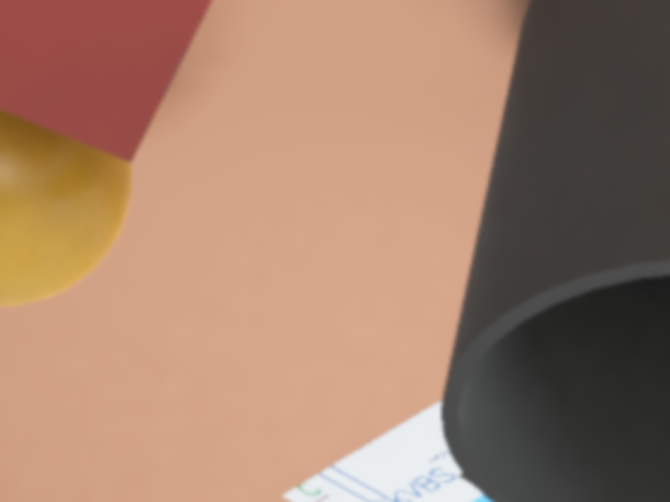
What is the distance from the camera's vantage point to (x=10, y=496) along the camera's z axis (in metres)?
0.431

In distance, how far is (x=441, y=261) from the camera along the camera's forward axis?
32.1 centimetres

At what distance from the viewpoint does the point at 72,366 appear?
373 mm

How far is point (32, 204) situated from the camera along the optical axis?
9.89 inches

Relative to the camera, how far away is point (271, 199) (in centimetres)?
31.2

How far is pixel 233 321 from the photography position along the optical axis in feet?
1.143

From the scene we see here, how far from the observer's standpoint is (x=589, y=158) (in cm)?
19.3

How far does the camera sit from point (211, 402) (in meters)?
0.378
